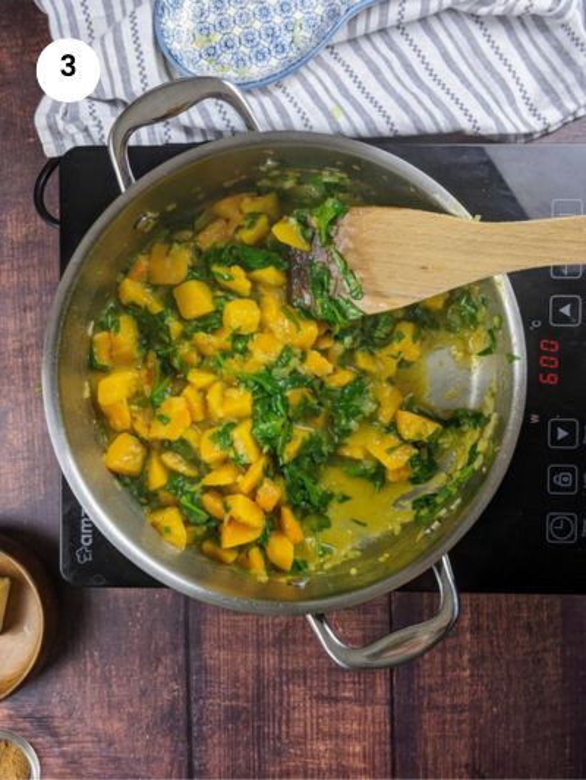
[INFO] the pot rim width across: 27 cm
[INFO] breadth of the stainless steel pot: 27 cm
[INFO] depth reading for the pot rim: 84 cm
